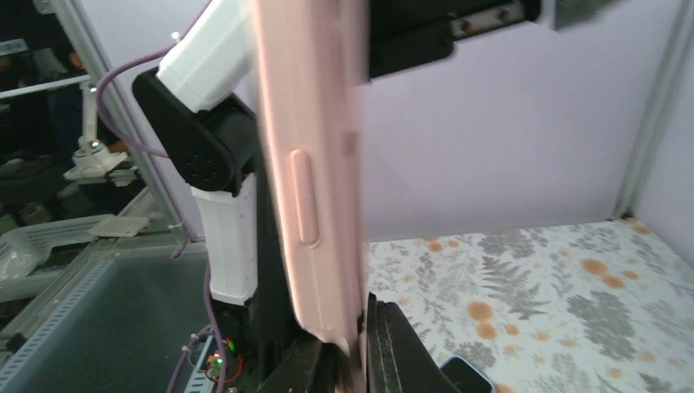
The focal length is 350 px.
Tell which is farther away: point (x=422, y=304) or point (x=398, y=43).
Answer:
Point (x=422, y=304).
Tell which is farther away: point (x=362, y=370) or point (x=386, y=16).
Answer:
Point (x=386, y=16).
Tell which is farther away: point (x=606, y=258) or point (x=308, y=91).
Answer:
Point (x=606, y=258).
What depth does the camera see point (x=296, y=116) at?
Answer:
67 mm.
Using depth, how far is point (x=362, y=370) from point (x=386, y=16)?
Answer:
189 mm.
